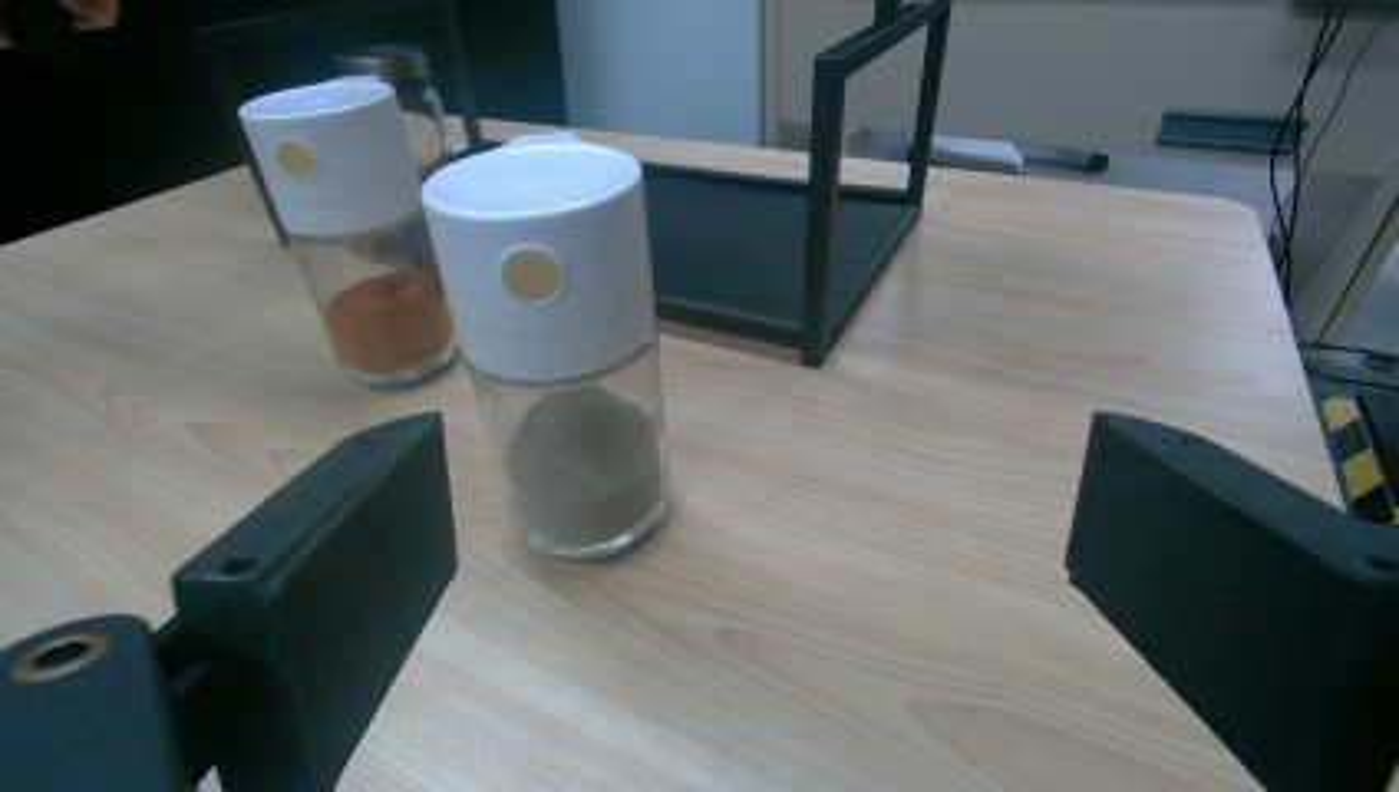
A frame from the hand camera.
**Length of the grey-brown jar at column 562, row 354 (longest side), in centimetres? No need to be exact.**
Probably 14 centimetres.

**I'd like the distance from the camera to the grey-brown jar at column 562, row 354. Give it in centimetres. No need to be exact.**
21 centimetres, roughly.

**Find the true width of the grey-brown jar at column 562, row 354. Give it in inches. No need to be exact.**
2 inches

